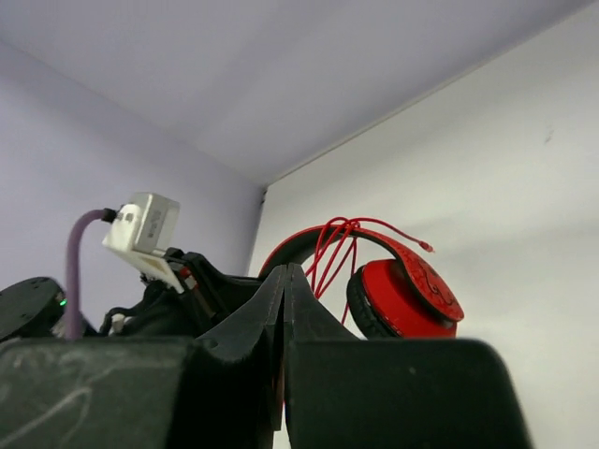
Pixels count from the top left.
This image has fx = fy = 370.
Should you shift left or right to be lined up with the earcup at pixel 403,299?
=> right
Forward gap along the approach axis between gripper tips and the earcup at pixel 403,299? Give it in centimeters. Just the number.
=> 4.2
